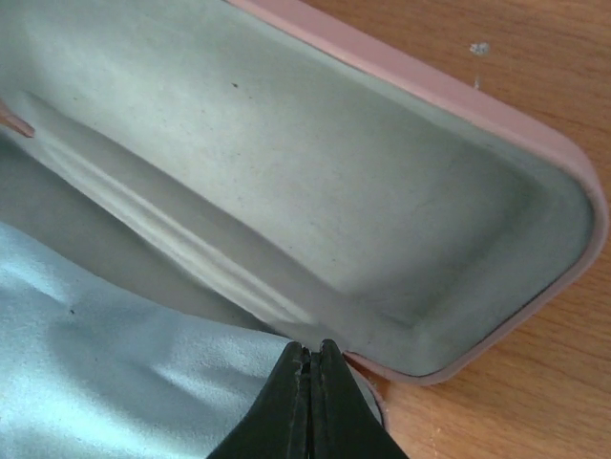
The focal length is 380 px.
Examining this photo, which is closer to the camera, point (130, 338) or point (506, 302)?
point (506, 302)

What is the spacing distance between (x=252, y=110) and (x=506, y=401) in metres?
0.10

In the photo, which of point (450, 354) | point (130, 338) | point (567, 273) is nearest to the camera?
point (567, 273)

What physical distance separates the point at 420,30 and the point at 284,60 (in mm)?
50

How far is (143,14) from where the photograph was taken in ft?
0.28

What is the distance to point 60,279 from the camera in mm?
109

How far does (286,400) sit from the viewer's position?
0.210 ft

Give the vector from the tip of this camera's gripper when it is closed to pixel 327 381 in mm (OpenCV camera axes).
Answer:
(3, -4, -25)

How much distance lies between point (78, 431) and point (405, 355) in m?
0.09

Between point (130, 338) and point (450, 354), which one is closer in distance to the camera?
point (450, 354)

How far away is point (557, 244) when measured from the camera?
62 millimetres

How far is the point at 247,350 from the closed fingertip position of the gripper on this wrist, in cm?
1.6

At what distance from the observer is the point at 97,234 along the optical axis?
0.11 m

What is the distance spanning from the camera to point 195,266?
0.338 ft

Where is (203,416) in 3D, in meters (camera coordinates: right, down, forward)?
(-0.027, 0.050, 0.098)

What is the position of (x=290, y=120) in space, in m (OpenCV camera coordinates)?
(-0.003, -0.023, 0.081)

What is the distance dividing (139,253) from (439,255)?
84 mm

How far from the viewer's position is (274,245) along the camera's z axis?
4.07 inches

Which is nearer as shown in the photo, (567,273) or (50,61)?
(567,273)

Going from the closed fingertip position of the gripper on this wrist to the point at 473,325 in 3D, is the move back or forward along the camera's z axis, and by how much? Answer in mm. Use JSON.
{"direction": "back", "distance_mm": 17}

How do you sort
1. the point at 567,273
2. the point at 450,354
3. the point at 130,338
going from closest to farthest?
the point at 567,273
the point at 450,354
the point at 130,338

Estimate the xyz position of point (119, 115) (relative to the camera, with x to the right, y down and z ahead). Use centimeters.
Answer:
(-5.4, -3.3, 10.9)

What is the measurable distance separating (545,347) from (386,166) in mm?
69

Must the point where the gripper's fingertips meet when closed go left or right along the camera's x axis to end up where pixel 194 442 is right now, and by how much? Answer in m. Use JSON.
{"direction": "left", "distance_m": 0.031}

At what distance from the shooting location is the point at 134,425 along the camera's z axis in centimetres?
9.9

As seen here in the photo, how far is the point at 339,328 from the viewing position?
0.316 feet

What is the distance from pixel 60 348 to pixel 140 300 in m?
0.03
